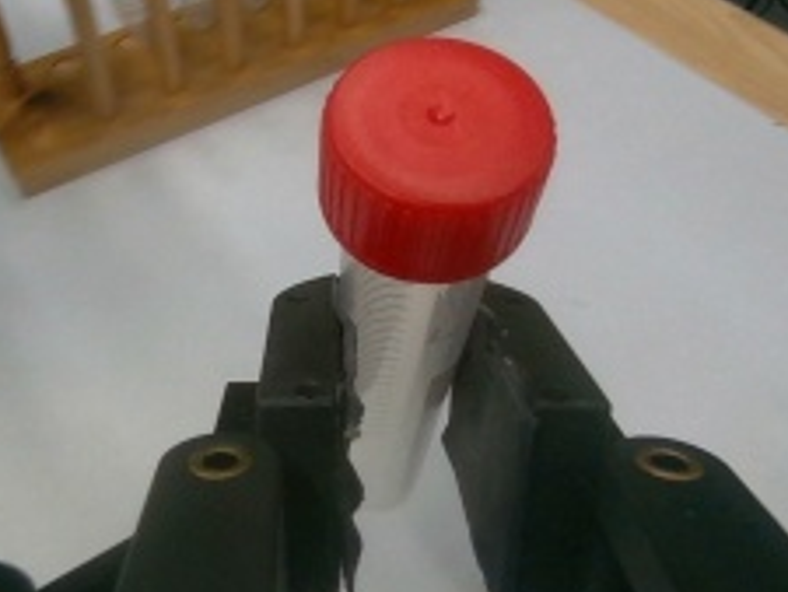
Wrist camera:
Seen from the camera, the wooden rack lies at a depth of thirty-two centimetres.
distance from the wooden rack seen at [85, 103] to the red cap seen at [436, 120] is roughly thirty centimetres
